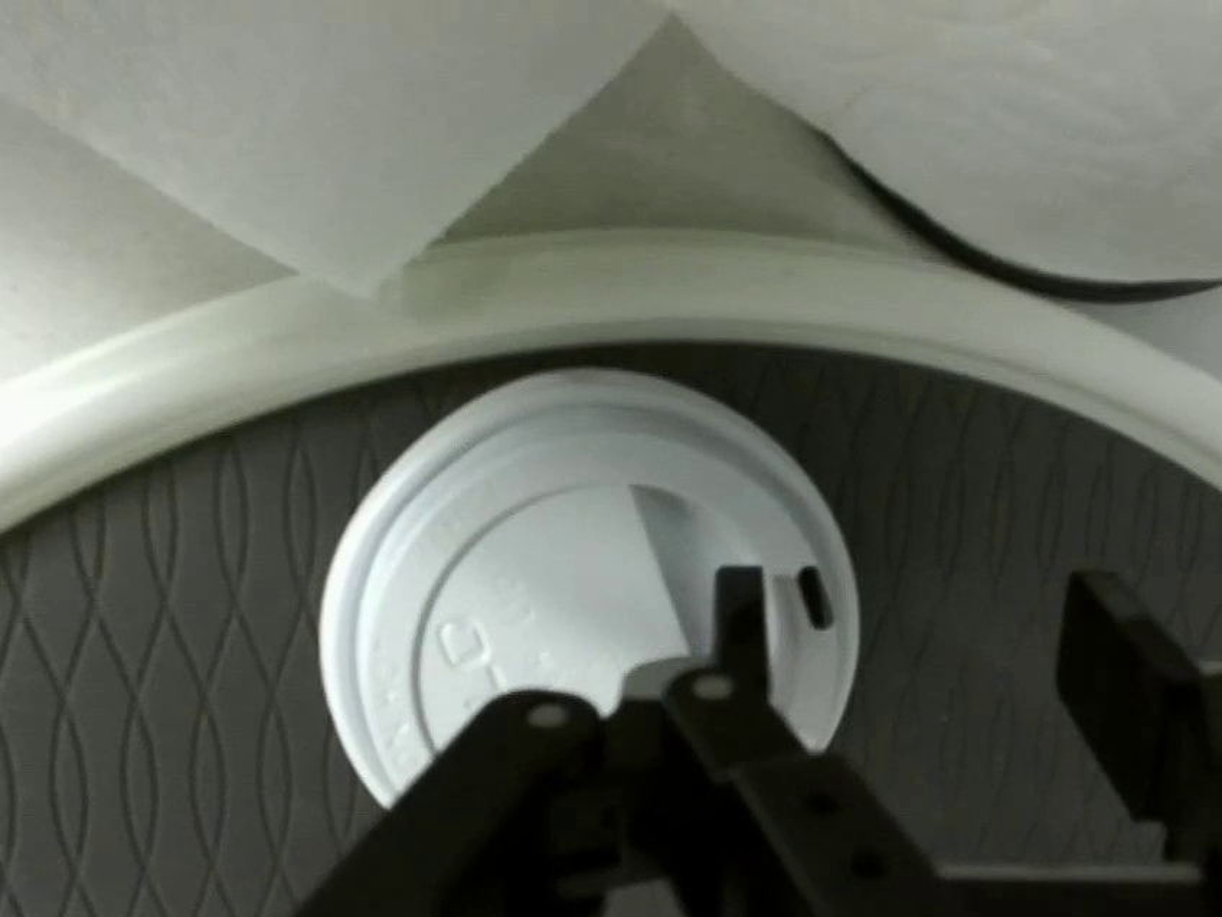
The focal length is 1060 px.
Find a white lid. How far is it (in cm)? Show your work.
Pixel: (541, 578)
Opposite edges: (322, 609), (842, 538)
Apparent span = sqrt((842 - 322)**2 + (609 - 538)**2) = 525 px
Physical span ~ 8.4 cm
Distance = focal length * physical span / apparent span = 1060 * 8.4 / 525 = 17.0 cm
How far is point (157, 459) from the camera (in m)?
0.16
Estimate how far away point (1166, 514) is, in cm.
20.6
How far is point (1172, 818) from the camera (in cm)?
13.3
